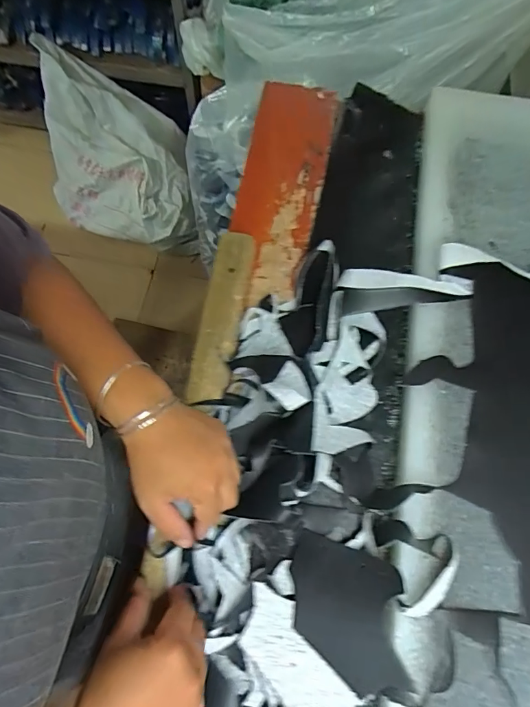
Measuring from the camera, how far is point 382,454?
47.6 cm

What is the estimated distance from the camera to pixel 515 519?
1.494 feet

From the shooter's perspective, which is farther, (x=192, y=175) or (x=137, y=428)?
(x=192, y=175)

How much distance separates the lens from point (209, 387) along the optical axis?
0.437 metres

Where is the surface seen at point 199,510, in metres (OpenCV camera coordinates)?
(-0.055, 0.131, 0.360)

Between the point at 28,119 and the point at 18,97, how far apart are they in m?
0.071

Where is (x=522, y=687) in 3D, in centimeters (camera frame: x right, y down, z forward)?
(22.2, 28.9, 37.2)

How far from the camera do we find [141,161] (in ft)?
4.406

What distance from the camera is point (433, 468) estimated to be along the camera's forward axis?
0.436 metres

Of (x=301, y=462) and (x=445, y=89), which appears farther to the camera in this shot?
(x=445, y=89)

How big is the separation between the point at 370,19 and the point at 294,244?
41.0 centimetres

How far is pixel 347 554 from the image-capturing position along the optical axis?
42.1cm

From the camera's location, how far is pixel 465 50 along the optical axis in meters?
0.597

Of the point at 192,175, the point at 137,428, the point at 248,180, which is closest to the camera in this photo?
the point at 137,428

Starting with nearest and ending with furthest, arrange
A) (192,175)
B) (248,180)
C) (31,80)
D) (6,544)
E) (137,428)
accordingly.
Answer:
1. (6,544)
2. (137,428)
3. (248,180)
4. (192,175)
5. (31,80)

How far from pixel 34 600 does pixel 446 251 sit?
0.501m

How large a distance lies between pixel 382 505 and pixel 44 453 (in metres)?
0.326

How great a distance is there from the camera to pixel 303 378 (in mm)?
482

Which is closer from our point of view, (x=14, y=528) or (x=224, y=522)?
(x=14, y=528)

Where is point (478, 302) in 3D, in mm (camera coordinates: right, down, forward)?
(249, -60, 503)

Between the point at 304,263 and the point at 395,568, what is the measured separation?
13.63 inches

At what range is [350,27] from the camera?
2.220 ft

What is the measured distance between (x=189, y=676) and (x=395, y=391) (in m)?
0.338
